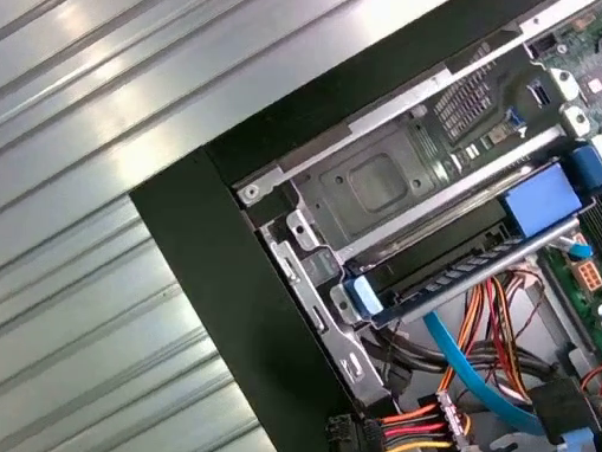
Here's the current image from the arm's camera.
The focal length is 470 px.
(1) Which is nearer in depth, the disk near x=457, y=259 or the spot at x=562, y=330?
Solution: disk near x=457, y=259
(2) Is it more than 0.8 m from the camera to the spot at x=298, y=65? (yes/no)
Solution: no
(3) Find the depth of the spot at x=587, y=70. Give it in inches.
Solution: 13.0
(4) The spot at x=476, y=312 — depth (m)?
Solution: 0.282
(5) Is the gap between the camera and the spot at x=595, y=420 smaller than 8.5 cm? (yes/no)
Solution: no
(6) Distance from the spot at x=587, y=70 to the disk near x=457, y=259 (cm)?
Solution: 22.9
